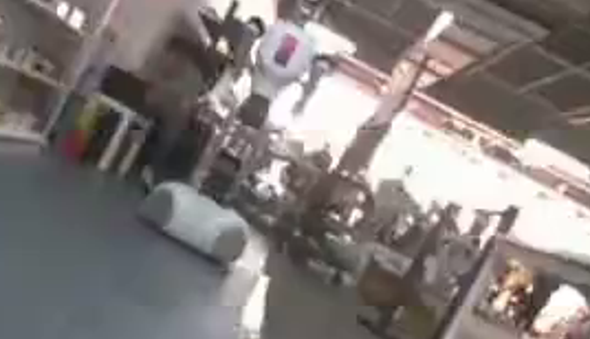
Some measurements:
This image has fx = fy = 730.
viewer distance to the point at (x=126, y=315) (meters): 2.24
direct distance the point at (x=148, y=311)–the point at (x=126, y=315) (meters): 0.22
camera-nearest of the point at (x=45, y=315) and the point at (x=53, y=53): point at (x=45, y=315)
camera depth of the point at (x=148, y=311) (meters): 2.46
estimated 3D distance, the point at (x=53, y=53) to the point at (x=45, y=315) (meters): 2.95
